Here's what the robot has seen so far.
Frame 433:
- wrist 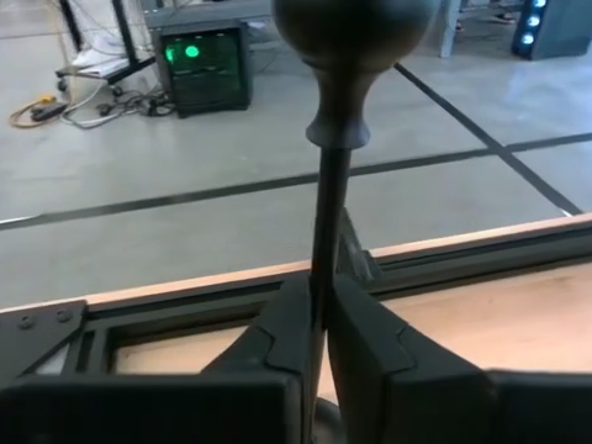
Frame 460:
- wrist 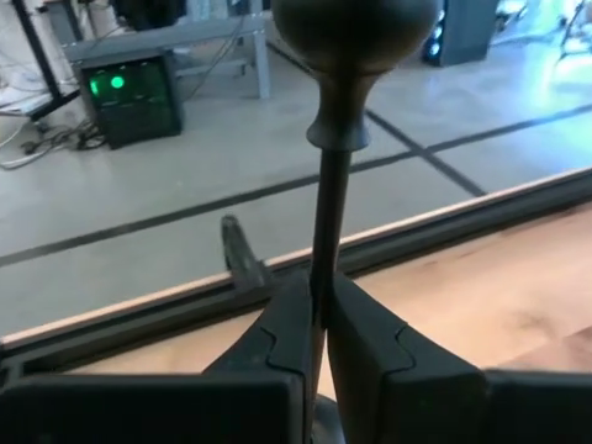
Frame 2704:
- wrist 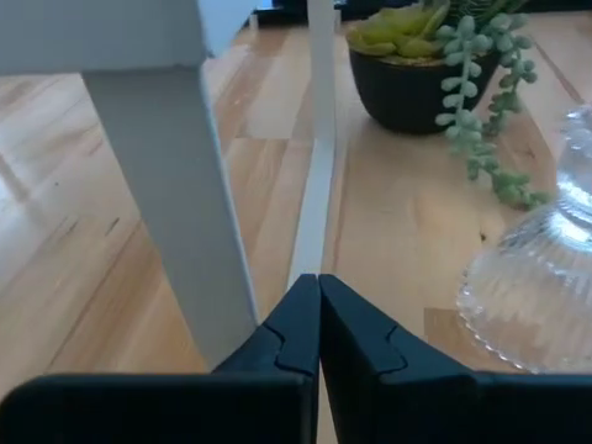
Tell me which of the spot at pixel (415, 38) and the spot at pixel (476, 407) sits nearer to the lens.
From the camera's viewpoint, the closer of the spot at pixel (415, 38) and the spot at pixel (476, 407) is the spot at pixel (476, 407).
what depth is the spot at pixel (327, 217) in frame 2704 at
By my estimate, the spot at pixel (327, 217) in frame 2704 is 0.8 feet from the camera.
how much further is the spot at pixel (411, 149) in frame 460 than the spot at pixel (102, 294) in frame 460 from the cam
The difference in camera distance, the spot at pixel (411, 149) in frame 460 minus the spot at pixel (102, 294) in frame 460, is 2.6 feet.
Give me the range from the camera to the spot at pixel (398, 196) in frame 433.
Relative to the camera, the spot at pixel (398, 196) in frame 433 sits at a depth of 5.8 feet.
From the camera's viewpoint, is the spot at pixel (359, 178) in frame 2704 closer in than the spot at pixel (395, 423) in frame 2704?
no
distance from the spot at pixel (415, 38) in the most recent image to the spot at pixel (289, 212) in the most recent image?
Taking depth into account, the spot at pixel (415, 38) in the most recent image and the spot at pixel (289, 212) in the most recent image are 0.5 feet apart.
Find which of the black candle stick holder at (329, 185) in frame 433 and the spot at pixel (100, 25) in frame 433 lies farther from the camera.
Comparing how far the black candle stick holder at (329, 185) in frame 433 and the spot at pixel (100, 25) in frame 433 are from the camera, the farther is the spot at pixel (100, 25) in frame 433.
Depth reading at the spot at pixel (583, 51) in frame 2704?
The camera sees the spot at pixel (583, 51) in frame 2704 at a depth of 1.3 feet.
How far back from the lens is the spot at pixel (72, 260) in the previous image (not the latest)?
The range from the camera to the spot at pixel (72, 260) in the previous image (not the latest) is 5.2 feet.
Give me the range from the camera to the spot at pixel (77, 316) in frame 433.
The depth at the spot at pixel (77, 316) in frame 433 is 0.7 feet.
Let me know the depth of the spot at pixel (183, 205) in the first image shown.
The camera sees the spot at pixel (183, 205) in the first image shown at a depth of 5.7 feet.
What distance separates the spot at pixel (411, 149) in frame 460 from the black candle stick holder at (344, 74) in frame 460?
In the real scene, the spot at pixel (411, 149) in frame 460 and the black candle stick holder at (344, 74) in frame 460 are separated by 7.4 feet, point to point.
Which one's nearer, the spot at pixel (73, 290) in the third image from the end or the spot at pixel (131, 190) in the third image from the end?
Of the spot at pixel (73, 290) in the third image from the end and the spot at pixel (131, 190) in the third image from the end, the camera is closer to the spot at pixel (73, 290) in the third image from the end.
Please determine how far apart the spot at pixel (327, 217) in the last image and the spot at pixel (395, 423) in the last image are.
The spot at pixel (327, 217) in the last image and the spot at pixel (395, 423) in the last image sit about 0.6 feet from each other.
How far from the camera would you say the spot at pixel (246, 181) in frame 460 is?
Looking through the camera, the spot at pixel (246, 181) in frame 460 is about 6.7 feet away.
